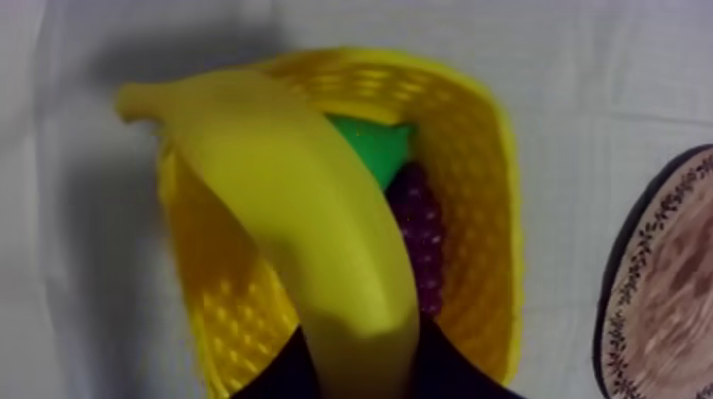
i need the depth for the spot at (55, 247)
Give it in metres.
0.324 m

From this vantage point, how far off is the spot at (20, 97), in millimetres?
290 mm

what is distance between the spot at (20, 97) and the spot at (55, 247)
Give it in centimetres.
15.4 cm

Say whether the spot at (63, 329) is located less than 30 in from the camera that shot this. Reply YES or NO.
YES

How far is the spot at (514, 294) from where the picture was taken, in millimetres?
211 mm

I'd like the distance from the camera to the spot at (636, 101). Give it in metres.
0.301 m

